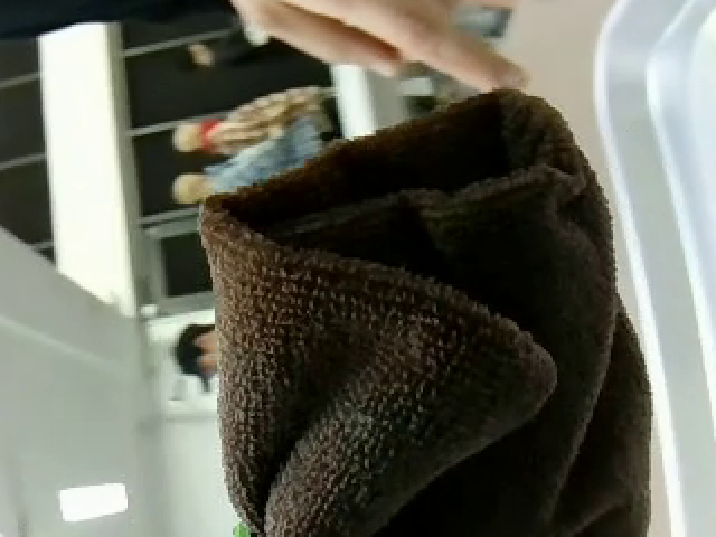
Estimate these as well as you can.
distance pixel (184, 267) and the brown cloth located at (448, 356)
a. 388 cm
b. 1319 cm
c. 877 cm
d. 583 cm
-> d.
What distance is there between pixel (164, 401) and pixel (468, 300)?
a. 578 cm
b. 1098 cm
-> a.
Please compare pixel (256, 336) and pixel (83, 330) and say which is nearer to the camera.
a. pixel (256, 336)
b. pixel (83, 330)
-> a.
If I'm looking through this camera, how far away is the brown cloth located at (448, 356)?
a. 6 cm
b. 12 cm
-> b.
